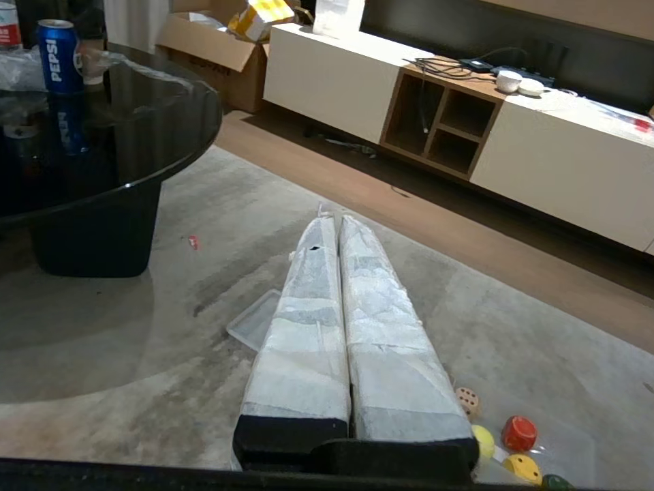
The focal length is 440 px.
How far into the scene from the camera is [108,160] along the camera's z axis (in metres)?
0.616

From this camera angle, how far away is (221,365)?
889 mm

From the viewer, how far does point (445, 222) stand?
159.7cm

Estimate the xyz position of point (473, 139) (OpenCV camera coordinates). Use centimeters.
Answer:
(50.5, -36.7, 158.0)

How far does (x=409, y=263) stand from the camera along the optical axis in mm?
1335

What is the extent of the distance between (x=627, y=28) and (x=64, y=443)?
6.887ft

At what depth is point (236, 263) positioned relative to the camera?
3.814 feet

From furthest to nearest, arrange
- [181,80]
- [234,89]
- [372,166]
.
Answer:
[234,89]
[372,166]
[181,80]

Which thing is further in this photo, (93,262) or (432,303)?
(432,303)

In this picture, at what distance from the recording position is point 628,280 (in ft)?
5.017

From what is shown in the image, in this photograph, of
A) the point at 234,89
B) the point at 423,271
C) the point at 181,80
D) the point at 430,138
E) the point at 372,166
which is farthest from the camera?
the point at 234,89

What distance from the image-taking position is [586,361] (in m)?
1.148

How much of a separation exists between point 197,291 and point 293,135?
1.105 m

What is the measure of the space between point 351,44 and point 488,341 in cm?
124.6

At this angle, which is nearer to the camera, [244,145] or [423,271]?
[423,271]

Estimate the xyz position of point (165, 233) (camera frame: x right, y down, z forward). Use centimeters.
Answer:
(-45.2, -3.3, 120.2)

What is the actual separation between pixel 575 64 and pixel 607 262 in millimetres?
779

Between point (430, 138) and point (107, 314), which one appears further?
point (430, 138)

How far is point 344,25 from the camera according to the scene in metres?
1.784

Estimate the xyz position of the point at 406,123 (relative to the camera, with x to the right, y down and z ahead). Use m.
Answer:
(0.312, -0.486, 1.805)

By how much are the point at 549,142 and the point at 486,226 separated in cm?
33.8

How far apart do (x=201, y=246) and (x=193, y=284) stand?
0.514ft

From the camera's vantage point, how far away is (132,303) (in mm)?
969
